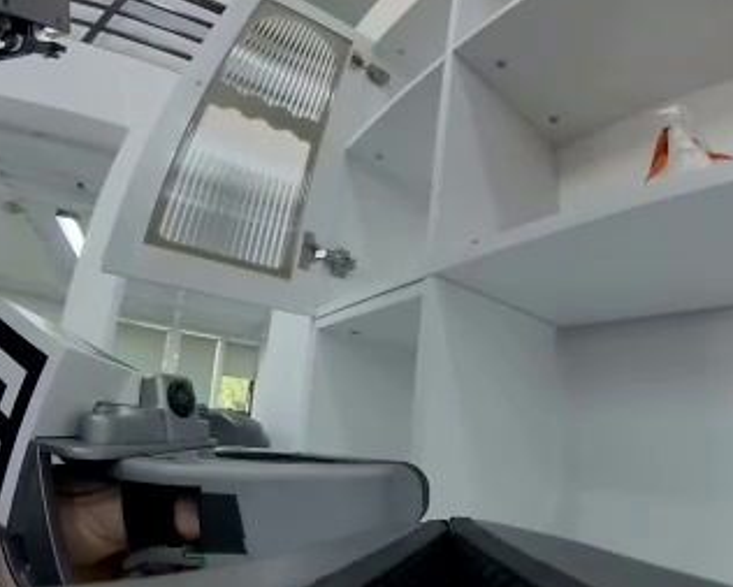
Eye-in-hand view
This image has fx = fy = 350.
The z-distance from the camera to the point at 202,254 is 495 mm.
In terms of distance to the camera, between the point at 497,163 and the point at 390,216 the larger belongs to the point at 390,216.
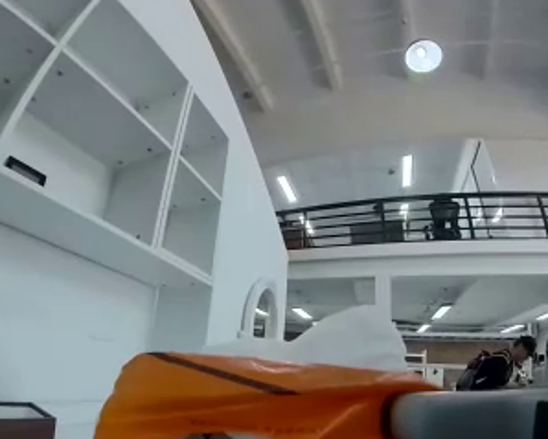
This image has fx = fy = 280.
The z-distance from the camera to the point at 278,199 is 5817 mm.
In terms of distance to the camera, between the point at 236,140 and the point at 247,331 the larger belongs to the point at 236,140.
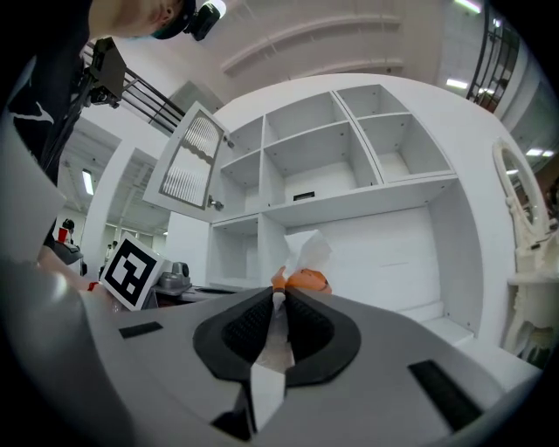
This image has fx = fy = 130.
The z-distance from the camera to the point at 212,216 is 582 mm.
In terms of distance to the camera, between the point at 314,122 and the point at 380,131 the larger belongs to the point at 314,122.
